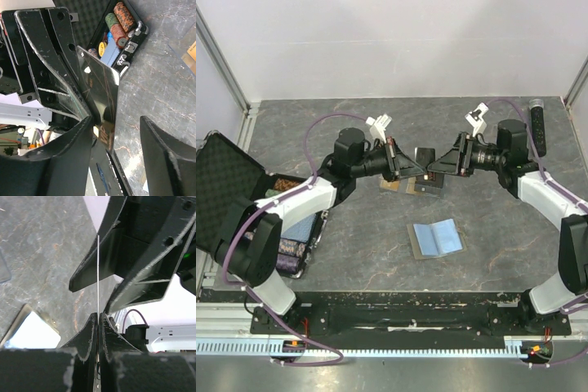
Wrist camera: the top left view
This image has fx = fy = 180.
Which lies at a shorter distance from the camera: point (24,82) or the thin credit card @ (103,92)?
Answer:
The thin credit card @ (103,92).
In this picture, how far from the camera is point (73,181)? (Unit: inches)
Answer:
3.4 in.
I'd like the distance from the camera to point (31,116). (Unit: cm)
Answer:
54.3 cm.
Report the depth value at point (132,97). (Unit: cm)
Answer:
45.4 cm.
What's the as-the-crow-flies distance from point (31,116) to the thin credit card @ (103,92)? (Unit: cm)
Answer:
45.4 cm.
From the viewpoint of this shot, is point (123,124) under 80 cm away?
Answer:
Yes.
